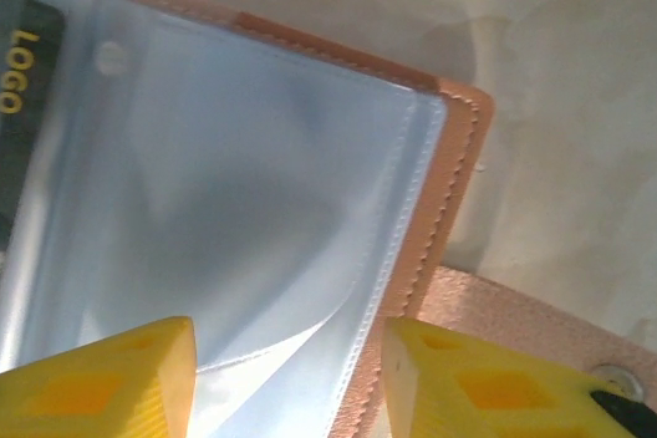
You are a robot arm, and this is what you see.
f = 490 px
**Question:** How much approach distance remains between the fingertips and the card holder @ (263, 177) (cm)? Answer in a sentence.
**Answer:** The forward offset of the card holder @ (263, 177) from the gripper's fingertips along the approach axis is 2 centimeters.

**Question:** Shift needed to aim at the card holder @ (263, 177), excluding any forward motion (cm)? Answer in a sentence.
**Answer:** In its own frame, the gripper should go toward the card holder @ (263, 177) by 1 centimeter to the left and 3 centimeters up.

